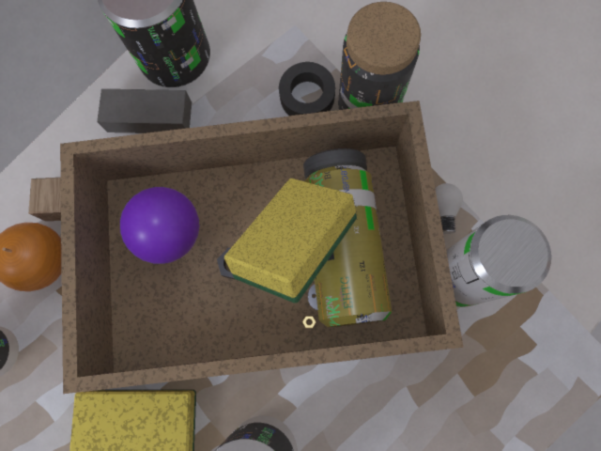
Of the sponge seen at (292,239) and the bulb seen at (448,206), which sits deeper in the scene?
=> bulb
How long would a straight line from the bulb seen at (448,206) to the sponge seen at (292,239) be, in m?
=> 0.161
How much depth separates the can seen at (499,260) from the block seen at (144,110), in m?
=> 0.150
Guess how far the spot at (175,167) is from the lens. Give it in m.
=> 0.489
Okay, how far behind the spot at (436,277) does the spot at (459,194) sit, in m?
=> 0.063
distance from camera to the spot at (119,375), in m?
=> 0.392
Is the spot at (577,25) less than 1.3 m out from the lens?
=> yes
